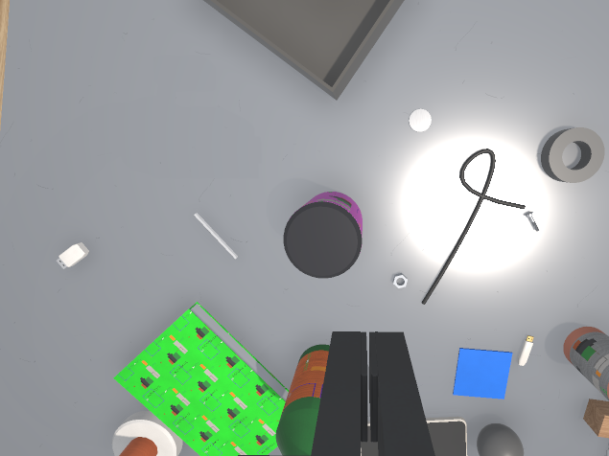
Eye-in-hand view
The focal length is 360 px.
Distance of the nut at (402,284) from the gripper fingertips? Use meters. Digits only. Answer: 0.339
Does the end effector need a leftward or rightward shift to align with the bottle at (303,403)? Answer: left
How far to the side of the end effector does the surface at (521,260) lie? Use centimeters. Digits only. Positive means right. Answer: +19.7
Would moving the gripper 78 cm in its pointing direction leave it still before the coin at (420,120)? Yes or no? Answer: No
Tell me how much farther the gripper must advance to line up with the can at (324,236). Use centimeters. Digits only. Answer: 21.8
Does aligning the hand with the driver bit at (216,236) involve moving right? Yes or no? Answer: No
